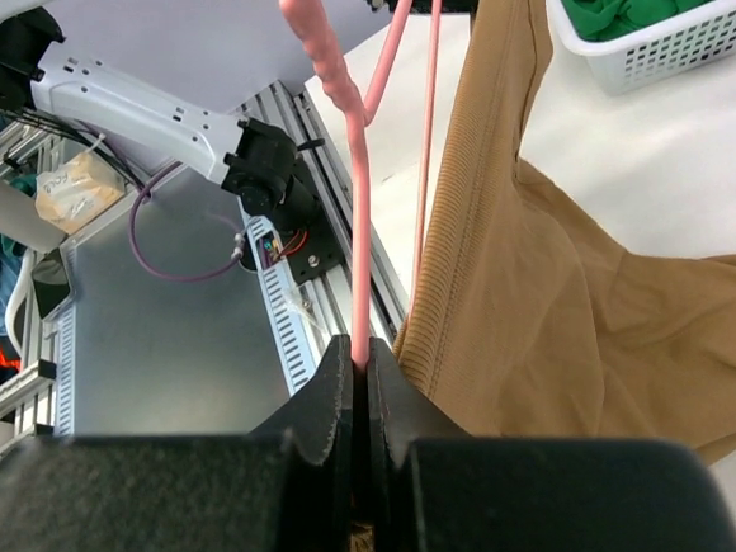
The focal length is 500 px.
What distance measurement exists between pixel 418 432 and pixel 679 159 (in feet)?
1.684

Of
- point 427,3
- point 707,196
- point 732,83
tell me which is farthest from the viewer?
point 732,83

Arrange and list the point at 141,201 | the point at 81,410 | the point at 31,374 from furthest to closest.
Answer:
the point at 141,201 > the point at 31,374 > the point at 81,410

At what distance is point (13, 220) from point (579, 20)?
0.912 m

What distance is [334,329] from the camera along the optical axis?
0.562 meters

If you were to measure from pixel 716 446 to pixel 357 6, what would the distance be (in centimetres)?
74.3

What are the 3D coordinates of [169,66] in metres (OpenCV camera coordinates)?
(-0.305, -0.321, 0.759)

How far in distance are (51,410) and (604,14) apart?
864mm

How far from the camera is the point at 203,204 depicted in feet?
2.536

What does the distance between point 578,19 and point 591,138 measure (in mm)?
121

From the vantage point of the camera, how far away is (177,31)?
0.724 m

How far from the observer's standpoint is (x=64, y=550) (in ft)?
0.095

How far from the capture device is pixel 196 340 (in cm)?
65.2

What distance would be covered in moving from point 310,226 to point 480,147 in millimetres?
460

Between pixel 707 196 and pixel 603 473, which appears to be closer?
pixel 603 473

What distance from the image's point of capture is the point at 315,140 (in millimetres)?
689

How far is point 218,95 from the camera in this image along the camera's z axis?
824 mm

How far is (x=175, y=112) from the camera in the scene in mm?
513

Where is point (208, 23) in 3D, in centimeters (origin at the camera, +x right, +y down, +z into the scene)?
(-23.6, -37.4, 73.2)

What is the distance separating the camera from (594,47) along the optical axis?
0.448 metres

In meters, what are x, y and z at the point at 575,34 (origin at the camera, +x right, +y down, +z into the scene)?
(0.196, -0.227, 0.466)

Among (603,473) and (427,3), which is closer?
(603,473)

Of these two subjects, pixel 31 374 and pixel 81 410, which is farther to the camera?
pixel 31 374
